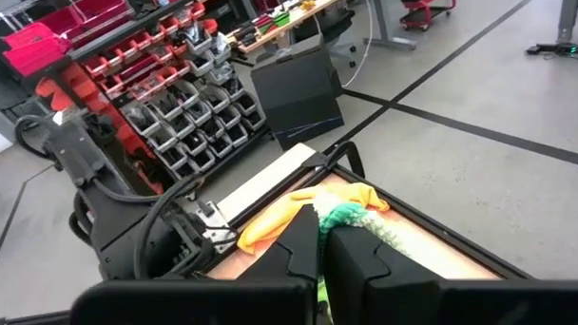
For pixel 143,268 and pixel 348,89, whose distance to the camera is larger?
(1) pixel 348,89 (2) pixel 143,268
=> (1)
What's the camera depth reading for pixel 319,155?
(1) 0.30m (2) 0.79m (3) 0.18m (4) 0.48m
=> (2)
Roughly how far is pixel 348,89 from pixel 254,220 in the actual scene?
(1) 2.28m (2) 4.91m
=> (1)
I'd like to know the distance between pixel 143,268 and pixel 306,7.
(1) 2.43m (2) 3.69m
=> (1)
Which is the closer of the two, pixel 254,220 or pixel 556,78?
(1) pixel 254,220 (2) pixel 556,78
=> (1)
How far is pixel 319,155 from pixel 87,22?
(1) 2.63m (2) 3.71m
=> (2)
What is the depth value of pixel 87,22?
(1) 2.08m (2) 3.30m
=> (2)
